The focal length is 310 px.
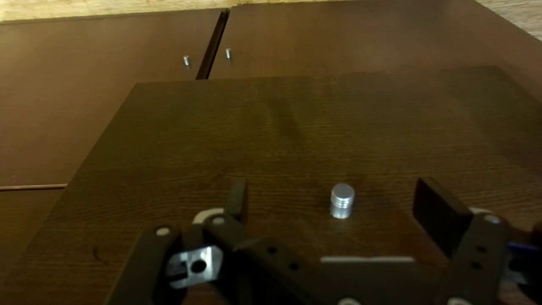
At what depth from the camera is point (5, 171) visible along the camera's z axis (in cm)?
43.8

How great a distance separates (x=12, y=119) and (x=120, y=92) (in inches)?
7.19

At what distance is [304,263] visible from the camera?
0.287 feet

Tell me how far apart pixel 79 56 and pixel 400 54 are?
734mm

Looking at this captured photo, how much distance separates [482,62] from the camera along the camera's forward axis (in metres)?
0.611

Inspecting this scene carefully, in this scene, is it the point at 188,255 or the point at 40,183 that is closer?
the point at 188,255

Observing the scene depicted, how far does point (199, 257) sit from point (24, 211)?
1.263 ft

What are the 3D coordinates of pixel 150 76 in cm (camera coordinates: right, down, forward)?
(-25.0, -16.0, 63.6)

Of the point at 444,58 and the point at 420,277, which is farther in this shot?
the point at 444,58

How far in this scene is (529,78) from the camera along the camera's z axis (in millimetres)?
555

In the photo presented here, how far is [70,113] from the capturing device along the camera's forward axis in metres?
0.544

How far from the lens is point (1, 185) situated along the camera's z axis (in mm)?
417

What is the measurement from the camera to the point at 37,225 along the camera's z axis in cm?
36.1

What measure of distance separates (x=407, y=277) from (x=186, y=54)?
71.3 centimetres

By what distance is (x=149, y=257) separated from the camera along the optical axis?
9.6 cm

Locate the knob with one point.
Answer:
[342,201]

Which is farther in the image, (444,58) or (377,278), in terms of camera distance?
(444,58)

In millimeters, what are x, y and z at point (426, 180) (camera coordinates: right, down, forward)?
(74, 13, 150)
